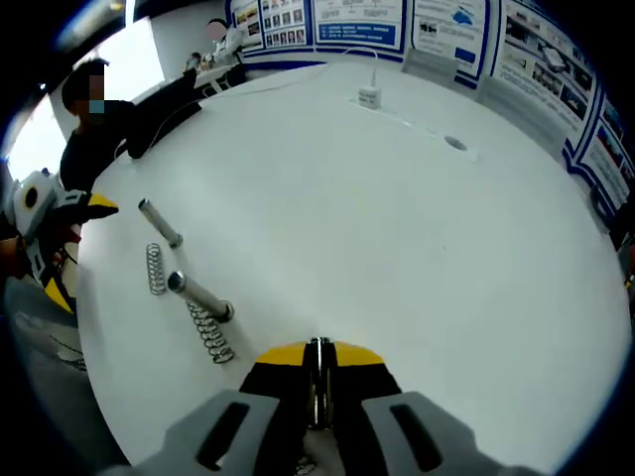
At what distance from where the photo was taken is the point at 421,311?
0.423 feet

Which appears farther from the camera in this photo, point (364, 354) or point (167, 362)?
point (167, 362)

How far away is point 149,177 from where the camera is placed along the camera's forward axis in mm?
248

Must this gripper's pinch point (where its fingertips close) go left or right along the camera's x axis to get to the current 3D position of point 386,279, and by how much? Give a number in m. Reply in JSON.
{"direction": "right", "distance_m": 0.043}

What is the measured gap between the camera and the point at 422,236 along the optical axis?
0.163 metres

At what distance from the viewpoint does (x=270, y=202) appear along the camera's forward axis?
0.189 metres

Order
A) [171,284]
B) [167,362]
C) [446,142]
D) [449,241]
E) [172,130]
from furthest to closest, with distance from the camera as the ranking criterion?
1. [172,130]
2. [446,142]
3. [449,241]
4. [167,362]
5. [171,284]

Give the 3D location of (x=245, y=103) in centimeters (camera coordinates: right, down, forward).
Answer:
(-17.3, -32.2, 37.5)

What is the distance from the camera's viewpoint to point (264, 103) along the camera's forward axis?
0.359 metres

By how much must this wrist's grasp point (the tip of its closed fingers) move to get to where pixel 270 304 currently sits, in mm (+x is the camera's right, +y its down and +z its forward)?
(-39, -20, 12)

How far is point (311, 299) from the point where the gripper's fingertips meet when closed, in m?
0.030

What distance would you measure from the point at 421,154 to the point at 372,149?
0.218 feet

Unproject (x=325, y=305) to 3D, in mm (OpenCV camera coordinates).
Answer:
(3, 41, 136)

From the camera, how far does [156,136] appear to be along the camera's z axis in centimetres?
32.0

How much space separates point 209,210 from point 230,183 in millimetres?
40

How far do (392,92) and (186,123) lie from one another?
0.511 meters

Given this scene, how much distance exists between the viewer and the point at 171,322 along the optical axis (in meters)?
0.127

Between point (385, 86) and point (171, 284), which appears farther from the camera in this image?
point (385, 86)

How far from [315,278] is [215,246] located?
0.300ft

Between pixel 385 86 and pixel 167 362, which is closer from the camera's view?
pixel 167 362

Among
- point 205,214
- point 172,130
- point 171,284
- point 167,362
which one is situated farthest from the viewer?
point 172,130

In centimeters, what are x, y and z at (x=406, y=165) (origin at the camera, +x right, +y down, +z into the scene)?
(9.9, -9.3, 21.7)

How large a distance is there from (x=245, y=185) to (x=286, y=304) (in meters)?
0.136

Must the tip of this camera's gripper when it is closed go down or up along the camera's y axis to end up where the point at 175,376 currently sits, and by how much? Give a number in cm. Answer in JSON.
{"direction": "down", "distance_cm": 3.7}

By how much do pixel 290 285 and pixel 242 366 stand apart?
0.219ft

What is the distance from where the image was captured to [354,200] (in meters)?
0.186

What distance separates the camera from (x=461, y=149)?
9.81 inches
